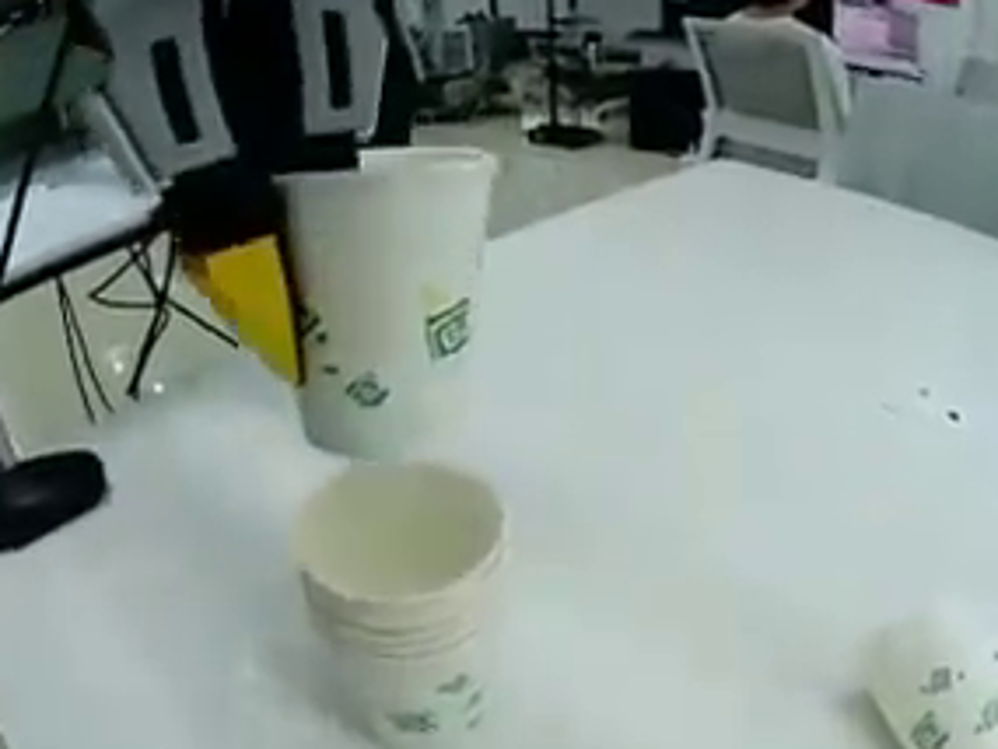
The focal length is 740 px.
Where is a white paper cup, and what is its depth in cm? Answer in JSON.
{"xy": [386, 236], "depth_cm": 18.0}
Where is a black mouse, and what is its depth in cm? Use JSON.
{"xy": [43, 495], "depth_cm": 44.2}
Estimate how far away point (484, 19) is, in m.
4.562
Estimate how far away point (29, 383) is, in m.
2.171
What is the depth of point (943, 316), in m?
0.571
